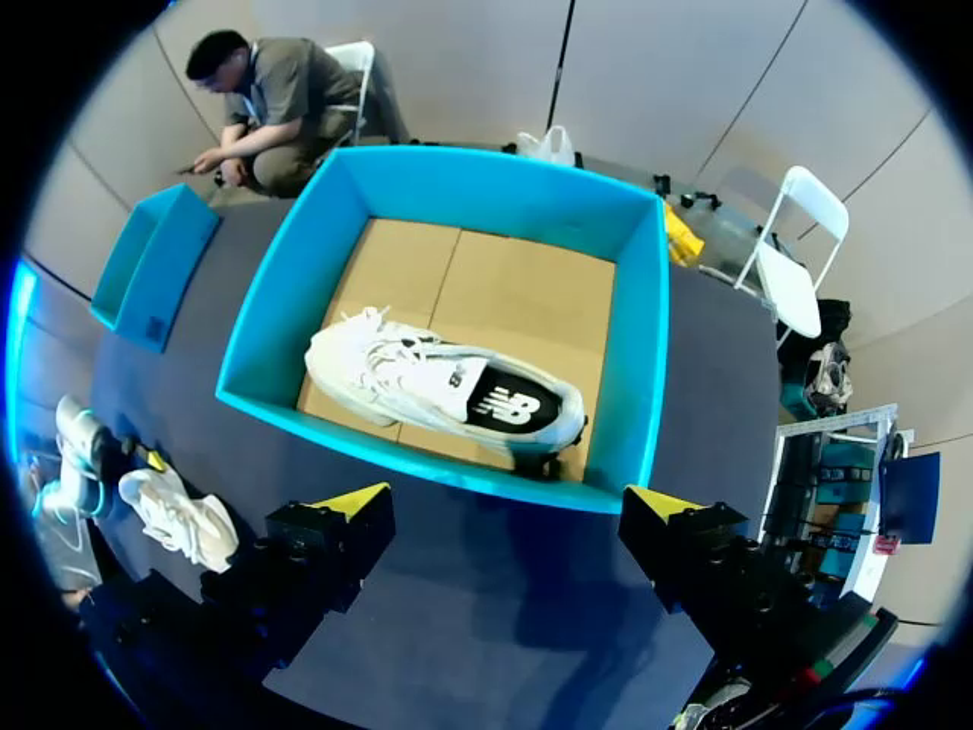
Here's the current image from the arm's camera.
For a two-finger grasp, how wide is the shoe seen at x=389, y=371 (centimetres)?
7.3 cm
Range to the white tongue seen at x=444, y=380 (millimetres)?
242 mm
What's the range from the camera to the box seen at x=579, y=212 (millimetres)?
322 mm
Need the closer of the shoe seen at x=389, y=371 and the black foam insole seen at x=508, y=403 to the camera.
The shoe
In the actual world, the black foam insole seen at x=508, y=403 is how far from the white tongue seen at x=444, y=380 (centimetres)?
8.3 cm
